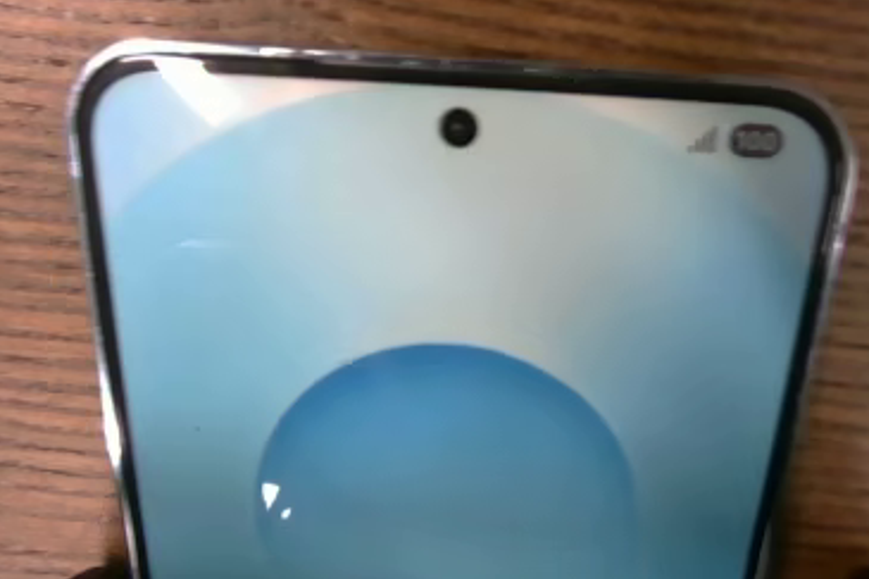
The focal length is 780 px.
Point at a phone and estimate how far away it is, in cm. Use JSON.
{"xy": [465, 268], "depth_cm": 7.7}
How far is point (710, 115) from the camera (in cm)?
7.5
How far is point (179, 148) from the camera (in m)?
0.074
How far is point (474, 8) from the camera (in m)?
0.072
